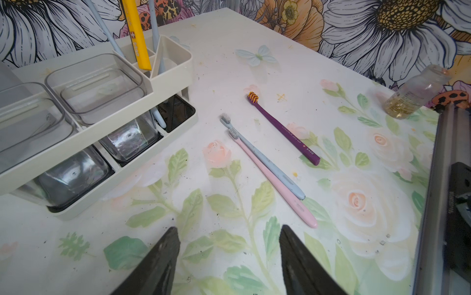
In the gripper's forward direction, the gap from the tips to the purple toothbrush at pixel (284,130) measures 21.9 cm.
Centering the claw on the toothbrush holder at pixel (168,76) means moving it 7.2 cm to the left and 6.5 cm up.
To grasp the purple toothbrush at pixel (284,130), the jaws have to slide right.
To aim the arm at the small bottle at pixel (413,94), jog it 36.1 cm to the right and 2.1 cm up.
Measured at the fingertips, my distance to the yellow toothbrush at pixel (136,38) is 19.5 cm.
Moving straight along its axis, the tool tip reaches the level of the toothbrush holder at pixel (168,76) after 14.3 cm.
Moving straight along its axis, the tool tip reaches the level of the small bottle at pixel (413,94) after 26.8 cm.
